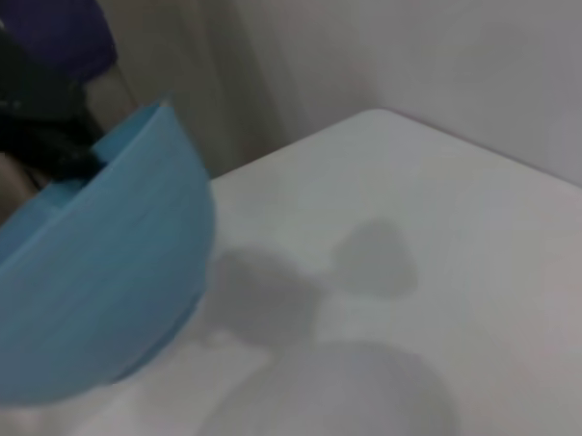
Of the point at (448,51) and the point at (565,88), the one with the larger depth is the point at (448,51).
The camera depth at the point at (475,68) is 0.52 m.
Between the point at (400,341) and the point at (568,431), the nearer to the camera turns out to be the point at (568,431).
The point at (263,379) lies at roughly 0.37 m from the camera.
In camera coordinates, the point at (356,158) has a depth of 0.60 m.
The point at (400,341) lies at a distance from the point at (568,431) of about 0.11 m.
